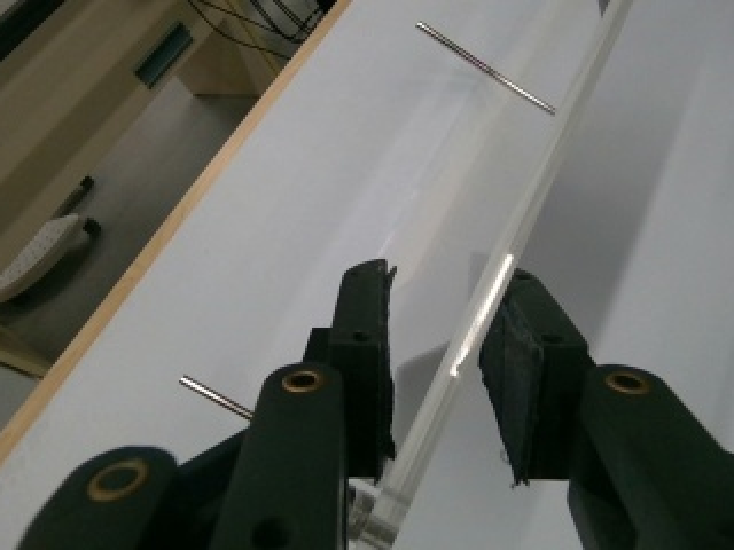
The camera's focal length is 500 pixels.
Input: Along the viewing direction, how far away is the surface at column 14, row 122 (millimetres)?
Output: About 1194 mm
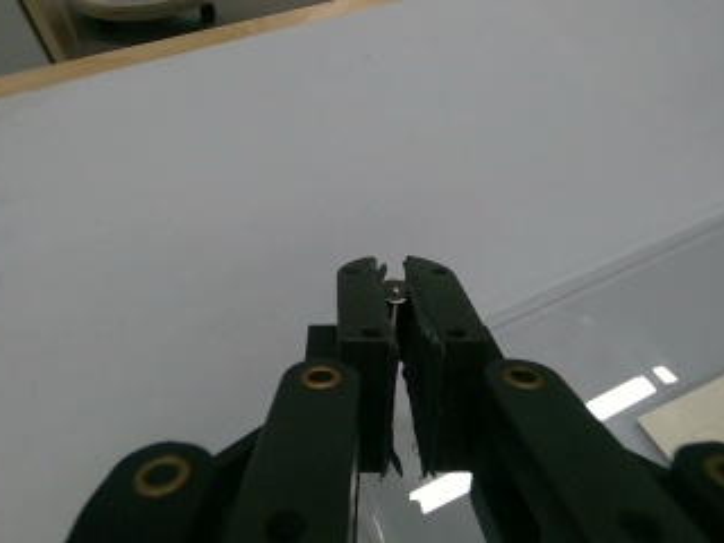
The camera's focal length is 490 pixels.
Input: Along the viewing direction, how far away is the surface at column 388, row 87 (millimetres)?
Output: About 264 mm
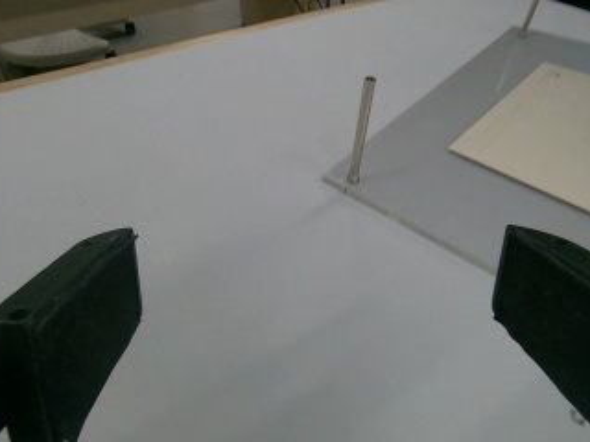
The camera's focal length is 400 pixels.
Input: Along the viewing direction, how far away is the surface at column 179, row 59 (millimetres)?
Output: About 378 mm
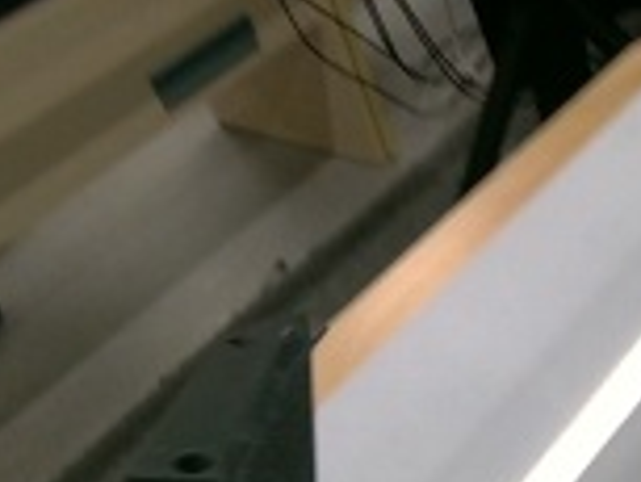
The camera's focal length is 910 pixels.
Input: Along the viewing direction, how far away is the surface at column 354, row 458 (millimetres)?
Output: About 427 mm
